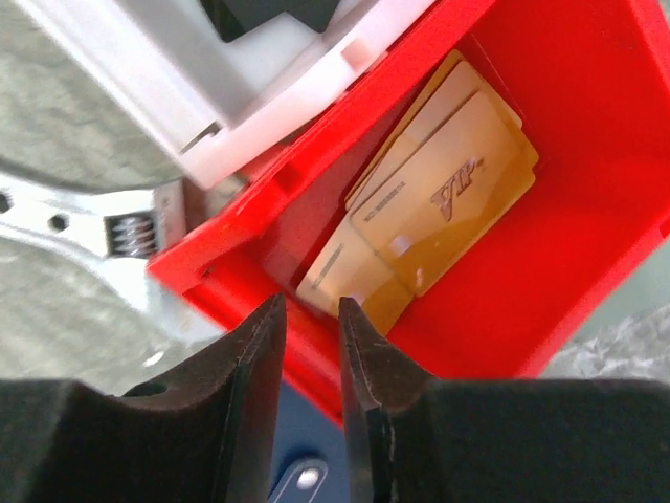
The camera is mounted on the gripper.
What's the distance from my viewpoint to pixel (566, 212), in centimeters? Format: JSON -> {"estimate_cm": 20.2}
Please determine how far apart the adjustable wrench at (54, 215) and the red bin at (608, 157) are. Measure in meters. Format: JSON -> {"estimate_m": 0.227}
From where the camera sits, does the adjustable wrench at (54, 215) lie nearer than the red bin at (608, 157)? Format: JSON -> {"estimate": true}
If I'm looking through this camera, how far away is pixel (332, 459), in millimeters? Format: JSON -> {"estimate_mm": 213}
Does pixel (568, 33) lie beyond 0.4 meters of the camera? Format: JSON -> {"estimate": false}
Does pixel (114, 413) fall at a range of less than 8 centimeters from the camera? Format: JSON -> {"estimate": true}
